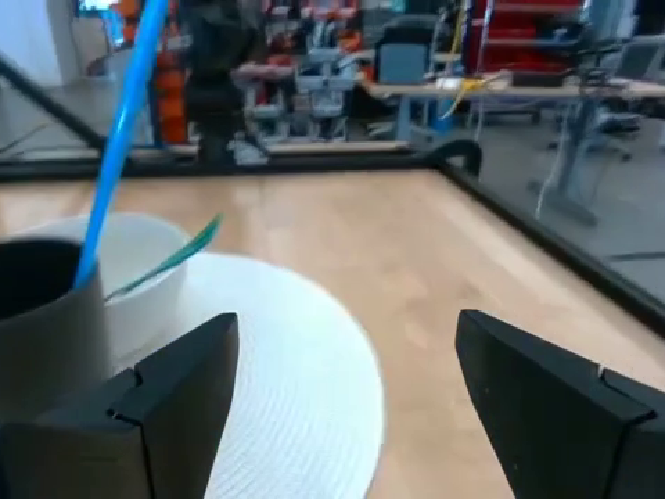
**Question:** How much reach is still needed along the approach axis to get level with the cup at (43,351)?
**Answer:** about 5 cm

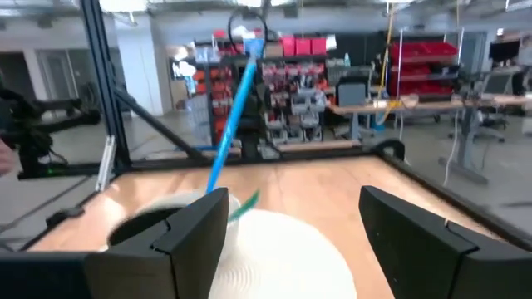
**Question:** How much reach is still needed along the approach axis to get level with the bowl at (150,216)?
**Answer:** about 12 cm

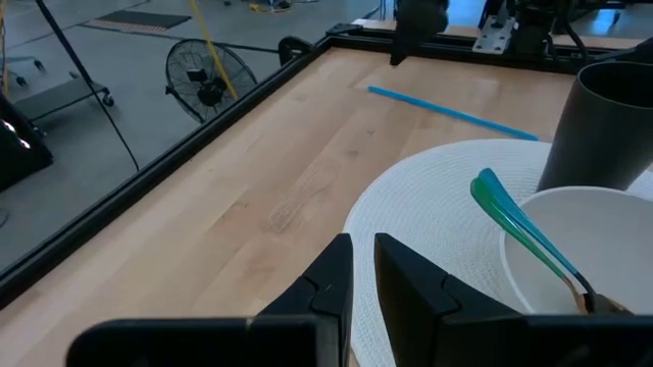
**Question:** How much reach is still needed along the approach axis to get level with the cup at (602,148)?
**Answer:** about 14 cm

